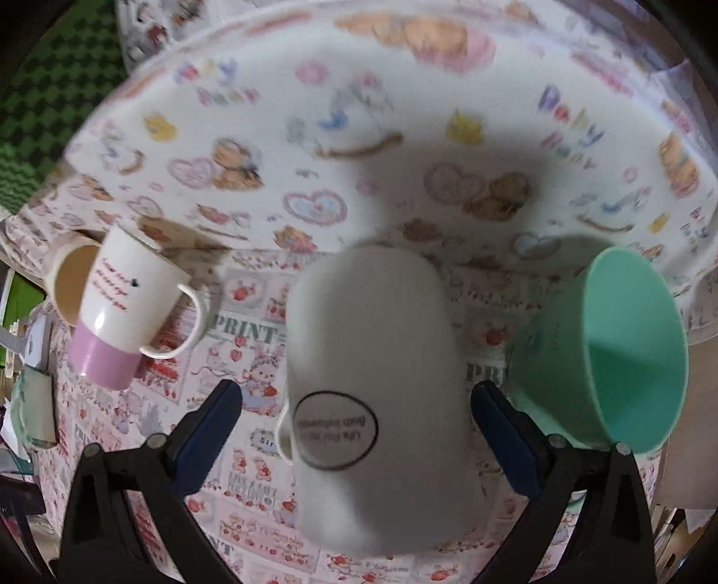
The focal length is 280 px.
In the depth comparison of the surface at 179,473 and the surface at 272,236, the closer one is the surface at 179,473.
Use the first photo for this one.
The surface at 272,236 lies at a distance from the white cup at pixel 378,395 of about 5.4 inches.
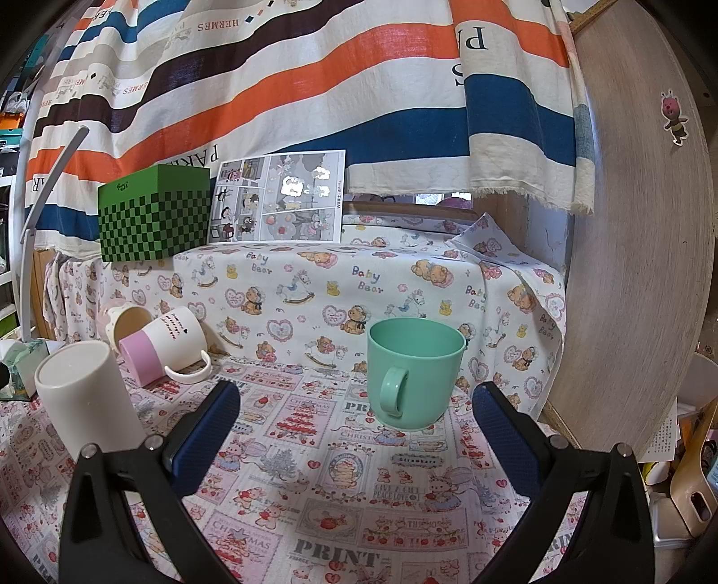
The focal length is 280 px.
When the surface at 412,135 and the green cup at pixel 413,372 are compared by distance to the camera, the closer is the green cup at pixel 413,372.
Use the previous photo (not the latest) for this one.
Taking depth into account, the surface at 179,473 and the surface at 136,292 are 5.1 inches apart.
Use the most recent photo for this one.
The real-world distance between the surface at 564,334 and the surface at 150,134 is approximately 27.0 inches.
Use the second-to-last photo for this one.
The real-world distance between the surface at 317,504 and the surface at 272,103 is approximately 5.5 inches.
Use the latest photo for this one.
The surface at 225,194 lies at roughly 15.7 inches from the camera.
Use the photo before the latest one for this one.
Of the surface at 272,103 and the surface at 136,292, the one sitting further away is the surface at 136,292.
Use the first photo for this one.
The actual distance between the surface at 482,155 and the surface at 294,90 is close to 2.9 inches.
